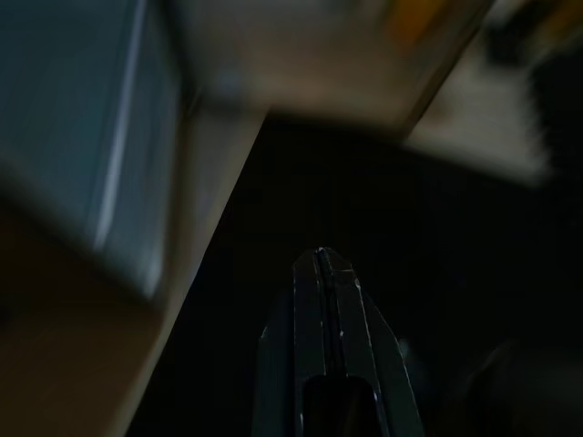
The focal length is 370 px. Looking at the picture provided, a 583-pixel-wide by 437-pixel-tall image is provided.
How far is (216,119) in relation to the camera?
2.965 ft

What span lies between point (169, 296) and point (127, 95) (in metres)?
0.380

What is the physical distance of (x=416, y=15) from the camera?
32.62 inches

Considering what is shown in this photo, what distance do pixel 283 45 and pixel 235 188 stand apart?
0.380 meters

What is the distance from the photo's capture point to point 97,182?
48.6 cm

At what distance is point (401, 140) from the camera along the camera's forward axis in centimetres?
92.9

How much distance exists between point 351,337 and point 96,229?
46.0cm

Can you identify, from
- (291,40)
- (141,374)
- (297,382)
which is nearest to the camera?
(297,382)

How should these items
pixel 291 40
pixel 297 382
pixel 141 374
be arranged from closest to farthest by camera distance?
1. pixel 297 382
2. pixel 141 374
3. pixel 291 40

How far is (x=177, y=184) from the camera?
82.8cm

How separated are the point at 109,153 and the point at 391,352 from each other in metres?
0.529

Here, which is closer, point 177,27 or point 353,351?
point 353,351

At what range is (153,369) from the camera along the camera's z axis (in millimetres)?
675

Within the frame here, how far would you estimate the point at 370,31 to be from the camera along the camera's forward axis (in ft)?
2.861

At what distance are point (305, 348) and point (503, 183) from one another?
3.224ft

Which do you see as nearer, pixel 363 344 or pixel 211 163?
pixel 363 344

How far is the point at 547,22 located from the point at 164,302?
4.176 feet

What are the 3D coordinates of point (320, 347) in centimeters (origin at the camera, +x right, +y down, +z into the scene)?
(0.4, 2.5, 7.0)

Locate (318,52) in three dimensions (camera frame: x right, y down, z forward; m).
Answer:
(0.052, -0.411, 0.932)

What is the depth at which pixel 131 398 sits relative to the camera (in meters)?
0.654

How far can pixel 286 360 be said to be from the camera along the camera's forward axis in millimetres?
70

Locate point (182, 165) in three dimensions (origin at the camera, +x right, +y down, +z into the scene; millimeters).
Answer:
(-263, -117, 851)

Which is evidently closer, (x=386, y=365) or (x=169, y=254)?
(x=386, y=365)
